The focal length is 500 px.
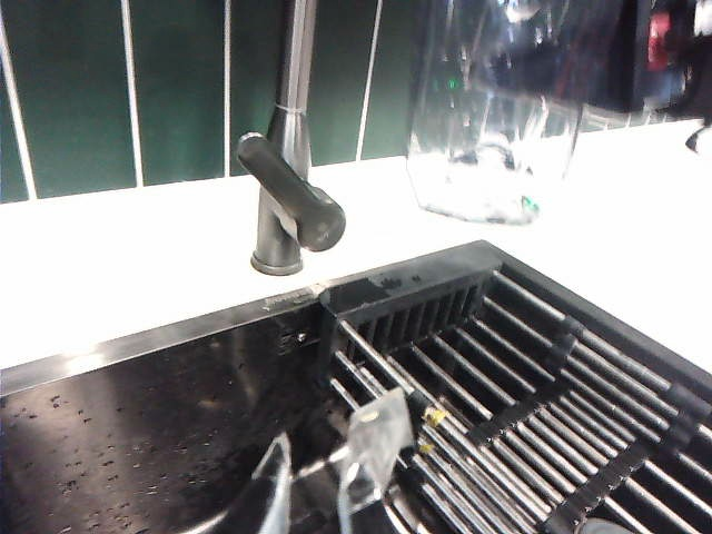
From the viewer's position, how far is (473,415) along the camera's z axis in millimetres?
440

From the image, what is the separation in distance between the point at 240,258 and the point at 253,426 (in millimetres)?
147

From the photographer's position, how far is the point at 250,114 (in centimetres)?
45.4

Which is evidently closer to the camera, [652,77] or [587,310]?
[652,77]

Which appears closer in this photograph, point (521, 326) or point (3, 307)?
point (3, 307)

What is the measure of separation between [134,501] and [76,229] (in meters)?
0.216

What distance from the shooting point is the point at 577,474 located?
39.5 cm

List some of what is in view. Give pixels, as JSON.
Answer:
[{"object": "black wire rack", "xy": [534, 378]}, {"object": "mug", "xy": [495, 110]}]

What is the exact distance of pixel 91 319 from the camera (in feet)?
1.182

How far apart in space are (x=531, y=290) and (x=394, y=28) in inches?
11.61

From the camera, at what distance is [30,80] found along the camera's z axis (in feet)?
1.123

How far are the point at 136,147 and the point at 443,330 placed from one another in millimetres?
327

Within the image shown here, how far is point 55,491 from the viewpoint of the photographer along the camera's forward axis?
0.339 meters

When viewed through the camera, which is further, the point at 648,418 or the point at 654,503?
the point at 648,418

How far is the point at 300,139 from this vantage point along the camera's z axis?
0.394 metres

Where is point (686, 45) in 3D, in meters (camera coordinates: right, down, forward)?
(0.137, -0.095, 0.215)

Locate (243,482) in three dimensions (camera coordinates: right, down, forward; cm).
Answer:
(-11.2, 19.6, 46.5)

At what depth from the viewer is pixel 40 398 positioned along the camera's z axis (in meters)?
0.302
